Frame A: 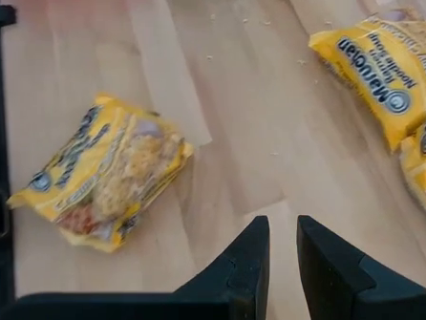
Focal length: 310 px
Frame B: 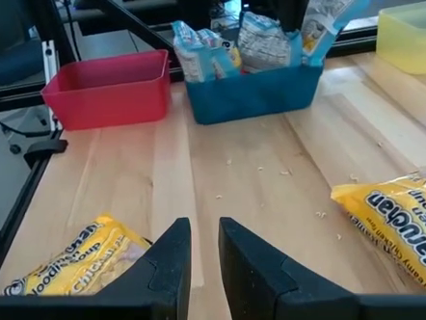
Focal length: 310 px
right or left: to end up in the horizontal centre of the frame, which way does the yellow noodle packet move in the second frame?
right
